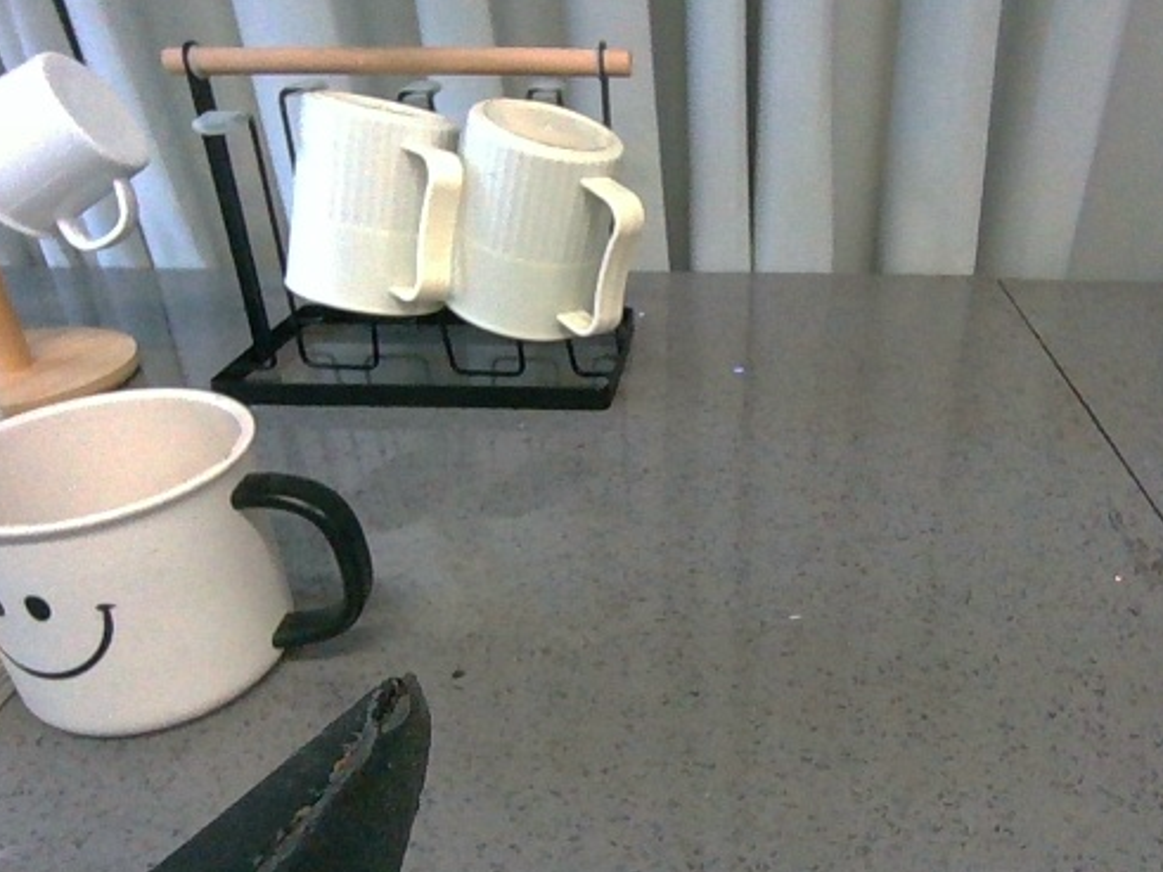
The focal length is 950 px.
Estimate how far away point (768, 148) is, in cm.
70.8
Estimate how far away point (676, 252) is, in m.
0.77
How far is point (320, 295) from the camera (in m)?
0.48
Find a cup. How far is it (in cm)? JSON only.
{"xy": [112, 555], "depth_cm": 26.9}
